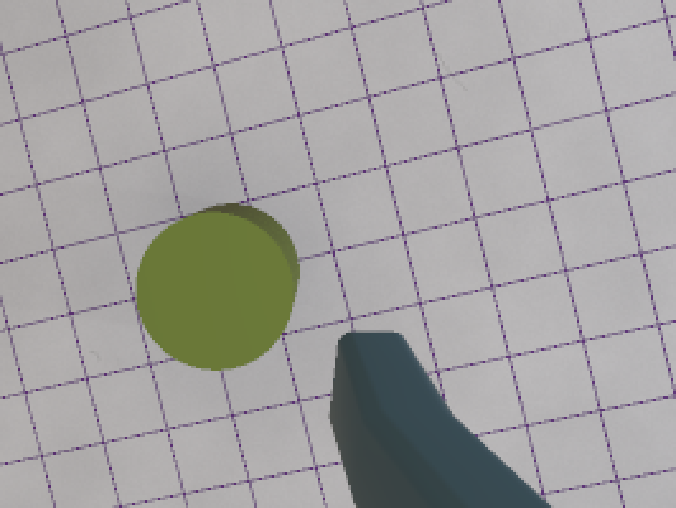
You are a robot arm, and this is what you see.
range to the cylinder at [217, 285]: 22.2 cm
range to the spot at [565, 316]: 26.5 cm
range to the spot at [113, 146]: 25.9 cm
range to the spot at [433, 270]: 26.3 cm
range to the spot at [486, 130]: 26.0 cm
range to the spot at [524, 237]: 26.3 cm
